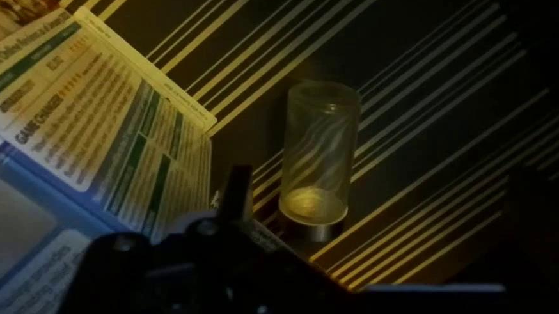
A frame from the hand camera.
[request] Camera distance of the surface at x=84, y=27? (in meters) Reply in plain English.
[reply] The surface at x=84, y=27 appears at a camera distance of 0.254 metres.
[request] Which one's further back, the surface at x=491, y=62 or the surface at x=438, y=245? Reply in plain English.
[reply] For the surface at x=491, y=62 versus the surface at x=438, y=245, the deeper object is the surface at x=438, y=245.
[request] From the camera, how far is the surface at x=335, y=78? (in meters) Reply in plain English.
[reply] The distance from the camera to the surface at x=335, y=78 is 0.287 metres.
[request] Depth to the surface at x=330, y=224, please. (in meters) Reply in plain English.
[reply] The image puts the surface at x=330, y=224 at a depth of 0.312 metres.
